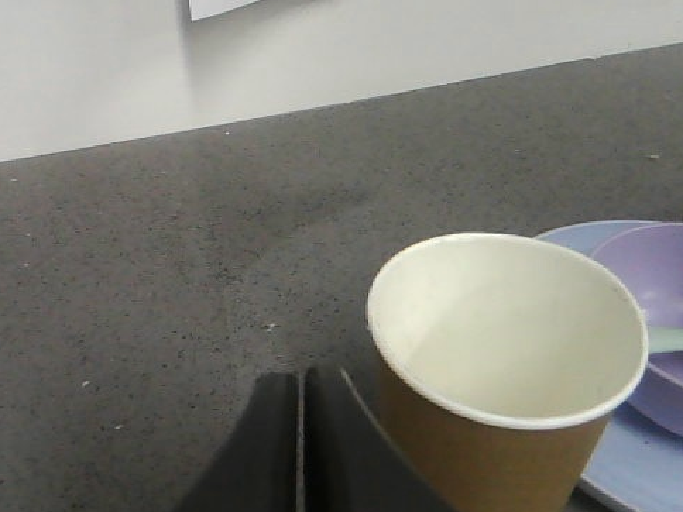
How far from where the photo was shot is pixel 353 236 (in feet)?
1.584

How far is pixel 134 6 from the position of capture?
1.748ft

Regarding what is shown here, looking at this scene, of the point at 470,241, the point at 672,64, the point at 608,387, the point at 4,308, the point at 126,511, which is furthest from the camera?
the point at 672,64

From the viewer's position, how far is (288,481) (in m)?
0.088

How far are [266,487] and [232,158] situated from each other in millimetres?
504

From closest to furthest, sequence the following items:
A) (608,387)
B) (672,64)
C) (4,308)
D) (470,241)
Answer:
(608,387) < (470,241) < (4,308) < (672,64)

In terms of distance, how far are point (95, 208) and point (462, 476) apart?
1.237ft

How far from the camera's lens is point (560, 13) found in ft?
2.258

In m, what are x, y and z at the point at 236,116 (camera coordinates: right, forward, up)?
(-0.095, 0.621, 0.126)

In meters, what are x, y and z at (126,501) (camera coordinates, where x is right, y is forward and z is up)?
(-0.098, 0.316, -0.112)

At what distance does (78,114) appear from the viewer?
1.857 ft

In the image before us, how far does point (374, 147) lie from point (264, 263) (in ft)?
0.573

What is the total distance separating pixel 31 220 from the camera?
49.6 cm

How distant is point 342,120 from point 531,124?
0.533ft

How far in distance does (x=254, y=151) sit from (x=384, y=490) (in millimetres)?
516

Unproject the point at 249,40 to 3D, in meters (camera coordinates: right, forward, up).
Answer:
(-0.078, 0.585, 0.184)

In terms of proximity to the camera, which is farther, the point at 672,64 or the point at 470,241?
the point at 672,64

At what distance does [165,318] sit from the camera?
1.362ft

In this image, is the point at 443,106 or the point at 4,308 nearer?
the point at 4,308

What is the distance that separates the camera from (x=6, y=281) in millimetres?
441

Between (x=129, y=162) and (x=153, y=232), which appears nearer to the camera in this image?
(x=153, y=232)

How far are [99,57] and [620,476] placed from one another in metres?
0.466

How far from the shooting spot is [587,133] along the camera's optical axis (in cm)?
59.9
